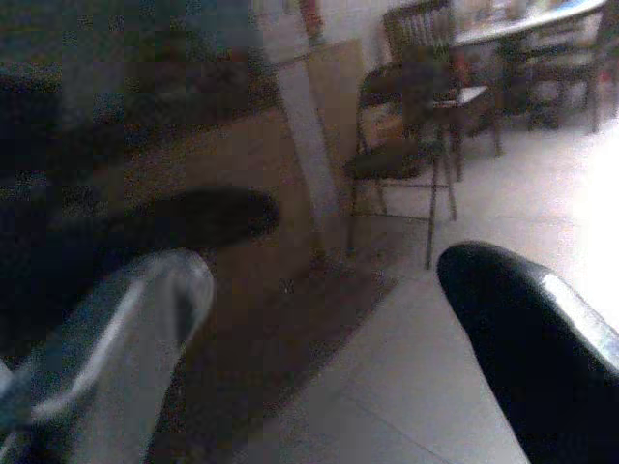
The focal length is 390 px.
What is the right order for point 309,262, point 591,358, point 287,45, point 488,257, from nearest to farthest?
1. point 591,358
2. point 488,257
3. point 287,45
4. point 309,262

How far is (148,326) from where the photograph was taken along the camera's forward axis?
6.9 centimetres

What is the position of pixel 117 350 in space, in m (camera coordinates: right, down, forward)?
(-0.030, 0.019, 0.061)

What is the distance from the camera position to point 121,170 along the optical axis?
0.138 meters

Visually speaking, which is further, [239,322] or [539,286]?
[239,322]

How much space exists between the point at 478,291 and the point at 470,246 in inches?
0.57

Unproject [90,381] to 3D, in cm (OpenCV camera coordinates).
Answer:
(-3.2, 2.2, 5.7)

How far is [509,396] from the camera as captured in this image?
7.5cm

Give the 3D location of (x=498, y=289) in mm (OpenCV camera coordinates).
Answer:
(38, 12, 78)

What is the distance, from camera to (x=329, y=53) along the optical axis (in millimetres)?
155

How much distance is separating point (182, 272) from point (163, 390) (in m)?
0.025

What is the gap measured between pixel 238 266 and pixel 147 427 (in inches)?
3.70

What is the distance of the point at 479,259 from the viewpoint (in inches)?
3.46

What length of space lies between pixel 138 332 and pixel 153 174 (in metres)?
0.088

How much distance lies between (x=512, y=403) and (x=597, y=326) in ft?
0.075

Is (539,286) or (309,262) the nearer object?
(539,286)

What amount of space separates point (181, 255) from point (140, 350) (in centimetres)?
3.2

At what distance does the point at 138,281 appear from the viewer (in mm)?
76

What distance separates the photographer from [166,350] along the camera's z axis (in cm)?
7.5

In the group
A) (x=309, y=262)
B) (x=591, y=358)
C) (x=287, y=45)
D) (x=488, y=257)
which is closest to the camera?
(x=591, y=358)

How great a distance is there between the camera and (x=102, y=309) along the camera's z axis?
0.217ft

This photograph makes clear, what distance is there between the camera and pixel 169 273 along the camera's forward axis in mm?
85
